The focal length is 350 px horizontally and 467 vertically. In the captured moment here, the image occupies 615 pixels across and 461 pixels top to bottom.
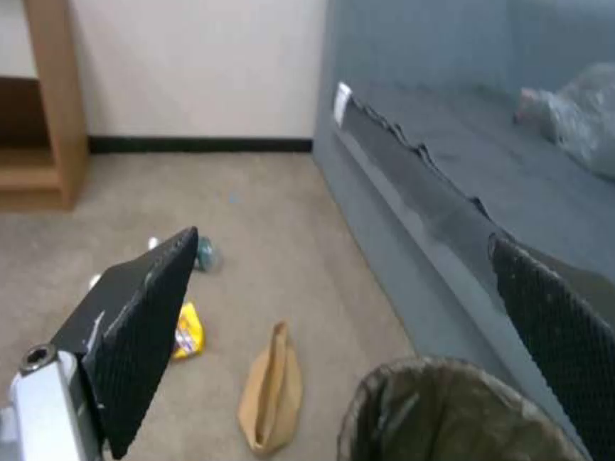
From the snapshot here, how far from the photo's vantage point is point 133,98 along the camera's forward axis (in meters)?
1.15

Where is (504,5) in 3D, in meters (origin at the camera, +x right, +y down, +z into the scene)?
(0.681, -0.584, 1.208)

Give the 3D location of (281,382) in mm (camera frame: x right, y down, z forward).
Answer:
(-46, 207, 626)

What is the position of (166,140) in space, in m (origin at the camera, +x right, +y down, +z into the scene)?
(-0.508, -0.244, 1.239)

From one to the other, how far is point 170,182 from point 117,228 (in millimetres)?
247

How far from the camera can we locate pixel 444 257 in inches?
24.65

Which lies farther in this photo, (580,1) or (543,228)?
(580,1)

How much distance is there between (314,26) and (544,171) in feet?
2.67

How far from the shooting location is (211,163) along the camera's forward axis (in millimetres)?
1249

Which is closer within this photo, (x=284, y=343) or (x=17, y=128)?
(x=284, y=343)

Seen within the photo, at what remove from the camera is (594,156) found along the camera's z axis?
78.4 cm

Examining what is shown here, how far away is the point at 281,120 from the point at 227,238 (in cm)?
54.4

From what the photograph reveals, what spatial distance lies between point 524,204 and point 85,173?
1.17 metres

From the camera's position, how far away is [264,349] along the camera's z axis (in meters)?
0.70

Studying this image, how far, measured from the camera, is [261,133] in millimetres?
1359

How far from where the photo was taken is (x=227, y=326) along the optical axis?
2.402 feet

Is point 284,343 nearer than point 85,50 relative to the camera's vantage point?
Yes

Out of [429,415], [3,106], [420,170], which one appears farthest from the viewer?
[3,106]

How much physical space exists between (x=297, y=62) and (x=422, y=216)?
781 mm

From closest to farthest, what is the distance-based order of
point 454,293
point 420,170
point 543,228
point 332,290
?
1. point 543,228
2. point 454,293
3. point 420,170
4. point 332,290

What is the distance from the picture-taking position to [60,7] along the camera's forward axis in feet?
2.95

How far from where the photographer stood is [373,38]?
115.9cm

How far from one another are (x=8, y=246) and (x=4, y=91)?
0.39 m
